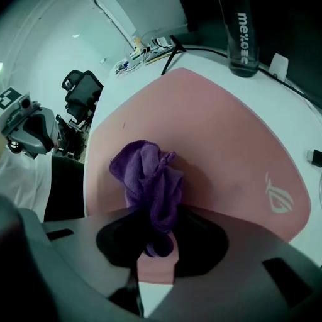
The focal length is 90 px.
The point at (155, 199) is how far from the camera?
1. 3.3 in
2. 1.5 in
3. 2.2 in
1
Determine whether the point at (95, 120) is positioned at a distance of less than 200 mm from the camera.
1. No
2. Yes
1
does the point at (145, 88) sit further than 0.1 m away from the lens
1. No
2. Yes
2
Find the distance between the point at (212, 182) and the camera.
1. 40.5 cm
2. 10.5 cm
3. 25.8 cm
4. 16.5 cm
2
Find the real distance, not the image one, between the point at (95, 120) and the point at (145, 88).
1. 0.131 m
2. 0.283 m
2
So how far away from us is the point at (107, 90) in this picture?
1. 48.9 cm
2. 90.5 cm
1
